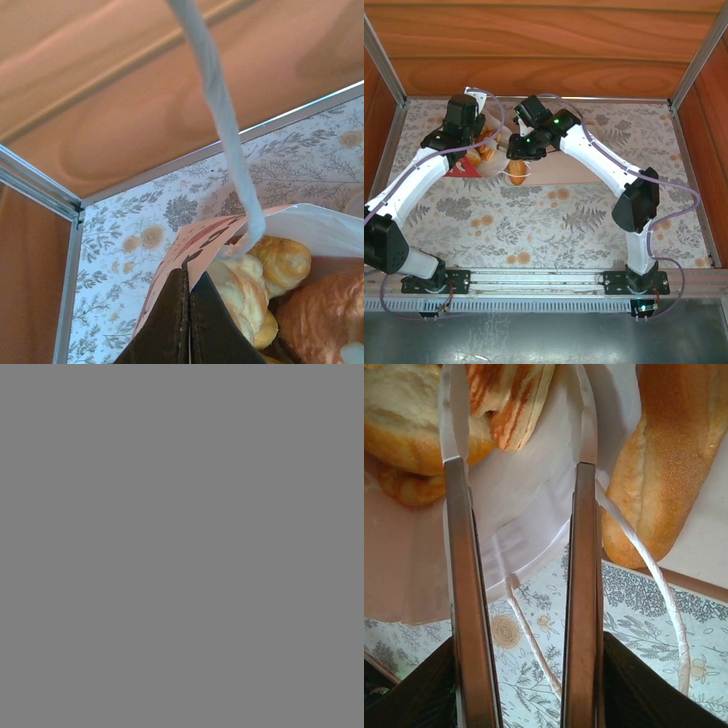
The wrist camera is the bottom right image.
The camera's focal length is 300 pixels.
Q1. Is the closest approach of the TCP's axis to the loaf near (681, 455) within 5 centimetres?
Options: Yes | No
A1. No

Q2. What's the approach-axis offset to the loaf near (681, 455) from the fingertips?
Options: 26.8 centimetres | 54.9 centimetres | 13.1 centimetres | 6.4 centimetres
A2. 13.1 centimetres

